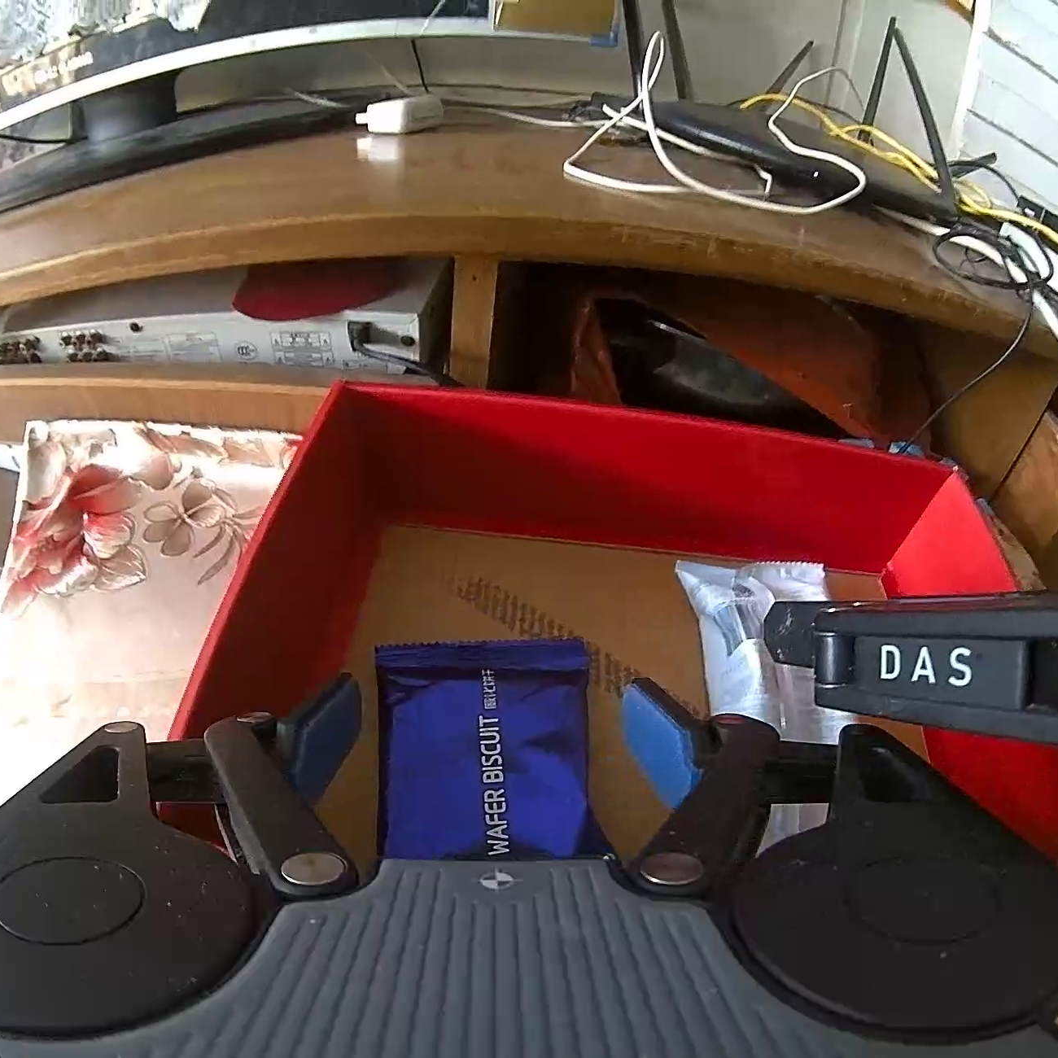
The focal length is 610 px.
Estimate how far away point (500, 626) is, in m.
0.24
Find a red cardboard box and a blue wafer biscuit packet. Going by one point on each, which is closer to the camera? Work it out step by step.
Red cardboard box: at (368, 548), depth ≈ 26.0 cm
Blue wafer biscuit packet: at (481, 725), depth ≈ 20.1 cm
Comparison: 20.1 < 26.0
Closer to the camera: blue wafer biscuit packet
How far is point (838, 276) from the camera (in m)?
0.23
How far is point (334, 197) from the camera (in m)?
0.23
